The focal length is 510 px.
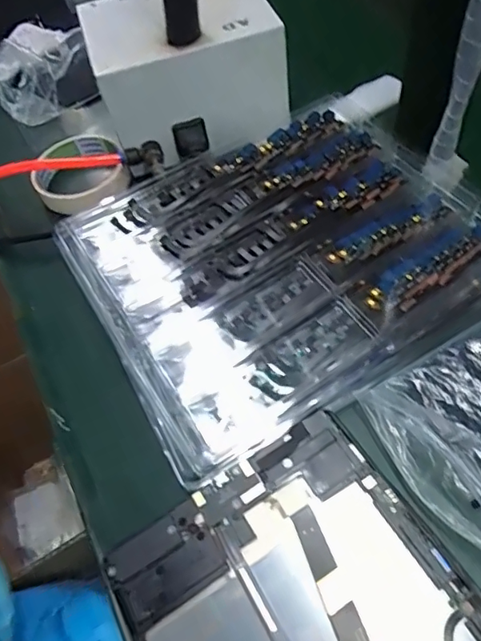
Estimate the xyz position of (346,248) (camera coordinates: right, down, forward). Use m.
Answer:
(0.076, -0.052, 0.362)

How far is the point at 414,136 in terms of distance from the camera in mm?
403

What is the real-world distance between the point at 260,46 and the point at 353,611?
0.402 metres

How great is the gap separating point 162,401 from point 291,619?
14.1 centimetres

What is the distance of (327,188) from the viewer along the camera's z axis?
383mm

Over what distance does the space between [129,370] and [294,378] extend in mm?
106

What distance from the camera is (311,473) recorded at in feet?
0.926

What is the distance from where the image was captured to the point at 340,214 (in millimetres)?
372

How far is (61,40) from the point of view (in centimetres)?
62.6

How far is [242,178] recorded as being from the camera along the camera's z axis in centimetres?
39.7

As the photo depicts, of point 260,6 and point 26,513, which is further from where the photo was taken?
point 26,513

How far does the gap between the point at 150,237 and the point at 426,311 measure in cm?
20.2

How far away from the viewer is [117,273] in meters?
0.372

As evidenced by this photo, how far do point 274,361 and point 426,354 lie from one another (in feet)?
0.328

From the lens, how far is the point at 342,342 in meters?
0.319

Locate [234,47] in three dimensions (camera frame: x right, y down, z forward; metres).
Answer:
(-0.004, -0.219, 0.404)

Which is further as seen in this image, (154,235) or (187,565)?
(154,235)

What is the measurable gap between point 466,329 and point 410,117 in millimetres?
181

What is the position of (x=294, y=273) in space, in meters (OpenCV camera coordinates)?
(0.037, -0.033, 0.348)

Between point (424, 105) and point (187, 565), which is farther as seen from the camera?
point (424, 105)

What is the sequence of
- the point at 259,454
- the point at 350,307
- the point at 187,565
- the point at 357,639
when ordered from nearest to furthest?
the point at 357,639, the point at 187,565, the point at 259,454, the point at 350,307

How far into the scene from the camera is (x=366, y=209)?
1.225 ft

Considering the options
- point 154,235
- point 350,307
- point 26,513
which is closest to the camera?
point 350,307
